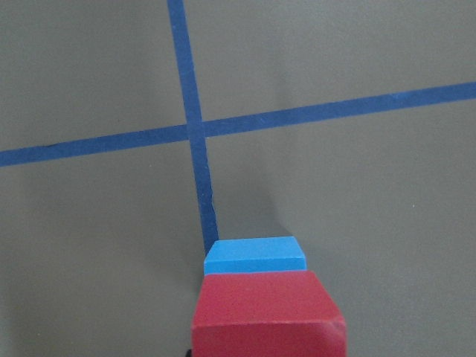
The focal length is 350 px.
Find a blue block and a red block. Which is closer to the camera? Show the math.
Blue block: at (255, 255), depth ≈ 17.7 cm
Red block: at (267, 317), depth ≈ 12.0 cm
Compare the depths: 12.0 < 17.7
Closer to the camera: red block
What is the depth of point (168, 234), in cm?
22.2
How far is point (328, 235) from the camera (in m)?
0.216
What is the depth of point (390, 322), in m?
0.217
